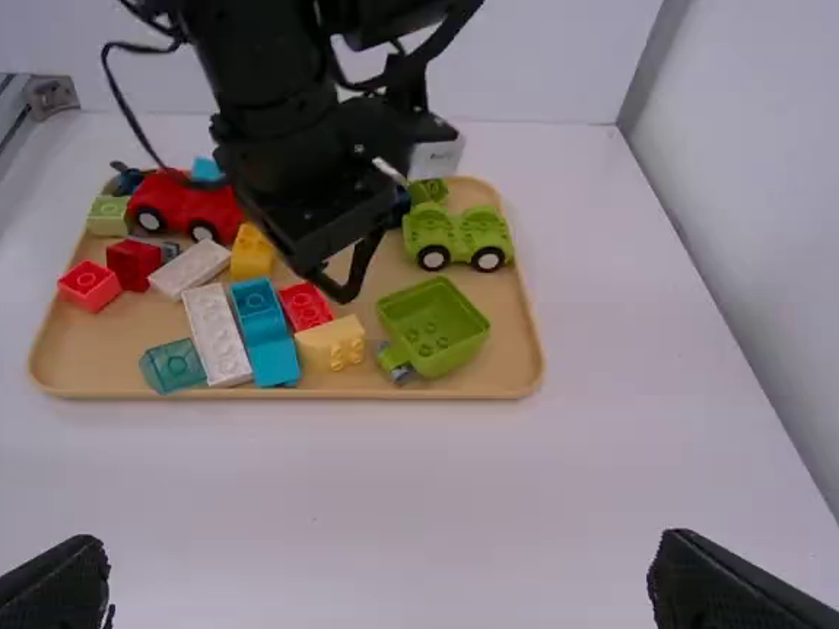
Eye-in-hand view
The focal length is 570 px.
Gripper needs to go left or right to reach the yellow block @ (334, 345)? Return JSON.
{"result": "left"}
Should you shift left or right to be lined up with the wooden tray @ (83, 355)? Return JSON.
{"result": "left"}
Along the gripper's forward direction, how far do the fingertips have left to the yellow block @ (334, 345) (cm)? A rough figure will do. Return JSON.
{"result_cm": 30}
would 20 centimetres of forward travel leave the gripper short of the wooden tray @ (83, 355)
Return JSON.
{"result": true}
